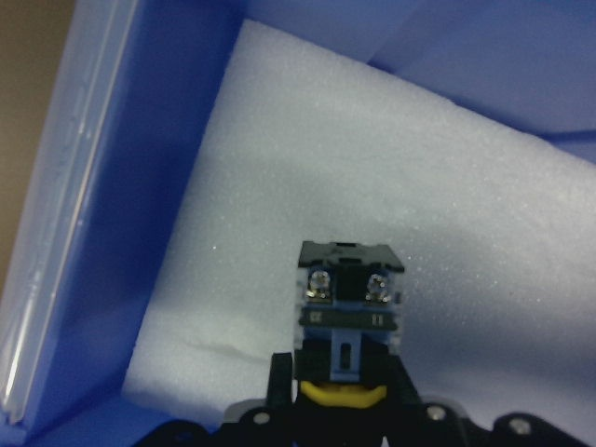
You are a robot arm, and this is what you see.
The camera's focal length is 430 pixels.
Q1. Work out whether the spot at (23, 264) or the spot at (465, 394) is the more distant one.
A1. The spot at (465, 394).

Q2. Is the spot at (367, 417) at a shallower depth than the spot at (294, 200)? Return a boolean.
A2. True

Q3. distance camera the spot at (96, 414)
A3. Depth: 17.8cm.

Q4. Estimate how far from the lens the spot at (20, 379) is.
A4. It's about 14.9cm away.

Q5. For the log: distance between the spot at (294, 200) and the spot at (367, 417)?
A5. Close to 8.8cm.

